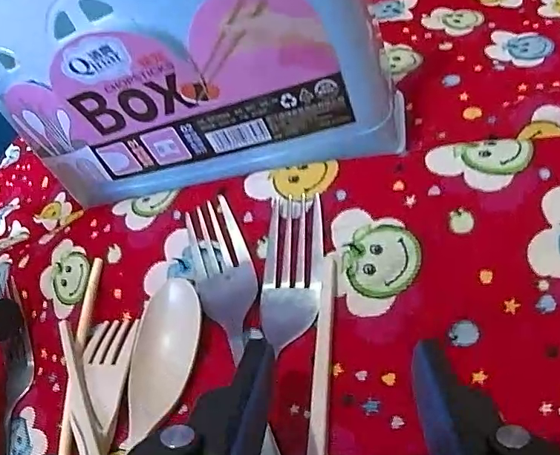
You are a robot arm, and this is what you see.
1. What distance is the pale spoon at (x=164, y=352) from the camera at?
Estimated at 15.9 centimeters.
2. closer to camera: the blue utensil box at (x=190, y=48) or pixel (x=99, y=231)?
The nearer one is the blue utensil box at (x=190, y=48).
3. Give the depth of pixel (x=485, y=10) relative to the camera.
Looks like 24.0 centimeters.
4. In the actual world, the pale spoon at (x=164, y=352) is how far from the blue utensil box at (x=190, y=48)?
About 11.0 centimeters.
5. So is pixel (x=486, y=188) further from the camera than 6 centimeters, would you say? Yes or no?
Yes
